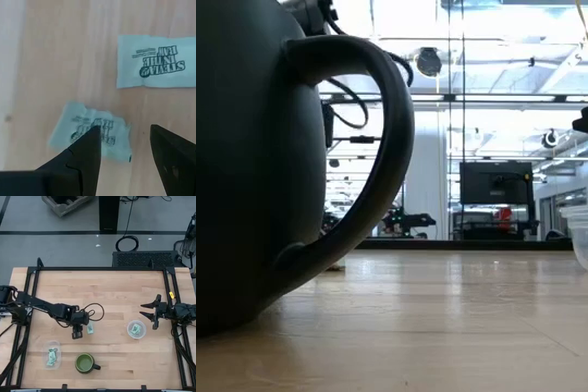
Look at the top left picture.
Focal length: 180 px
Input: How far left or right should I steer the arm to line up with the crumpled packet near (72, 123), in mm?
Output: Looks like 36 mm to the left.
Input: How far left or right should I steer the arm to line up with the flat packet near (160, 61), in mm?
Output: Looks like 26 mm to the right.
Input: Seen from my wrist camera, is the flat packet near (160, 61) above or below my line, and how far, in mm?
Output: Looks like 38 mm up.
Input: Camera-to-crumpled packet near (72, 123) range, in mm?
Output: Close to 127 mm.
